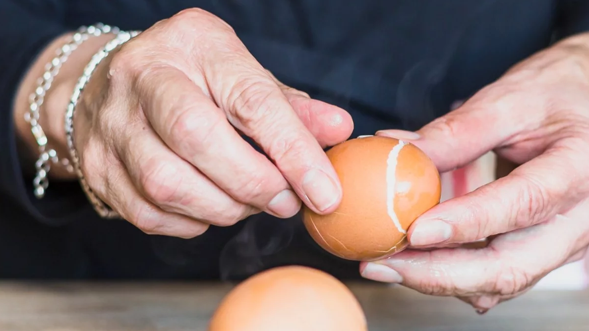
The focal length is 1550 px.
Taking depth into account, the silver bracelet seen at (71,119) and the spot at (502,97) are fifteen centimetres apart.
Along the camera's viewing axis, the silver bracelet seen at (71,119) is fifty-five centimetres out.
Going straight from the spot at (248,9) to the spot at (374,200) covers eighteen centimetres.
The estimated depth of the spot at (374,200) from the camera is fifty-two centimetres.
